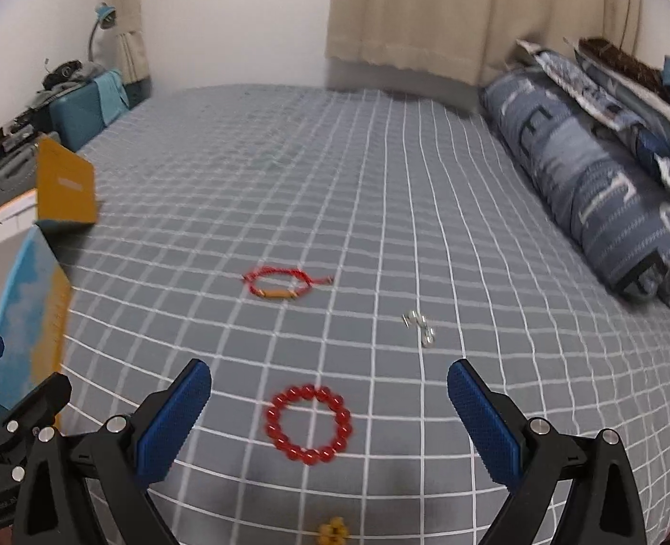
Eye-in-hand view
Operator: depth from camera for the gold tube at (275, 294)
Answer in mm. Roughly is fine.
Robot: 322
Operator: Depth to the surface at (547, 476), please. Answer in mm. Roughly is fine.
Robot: 43
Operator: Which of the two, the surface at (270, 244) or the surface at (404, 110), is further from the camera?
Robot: surface at (404, 110)
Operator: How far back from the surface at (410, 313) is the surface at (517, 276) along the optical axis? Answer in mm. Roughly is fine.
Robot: 67
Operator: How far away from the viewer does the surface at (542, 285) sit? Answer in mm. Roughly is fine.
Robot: 367
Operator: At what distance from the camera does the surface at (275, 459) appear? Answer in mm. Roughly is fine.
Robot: 202
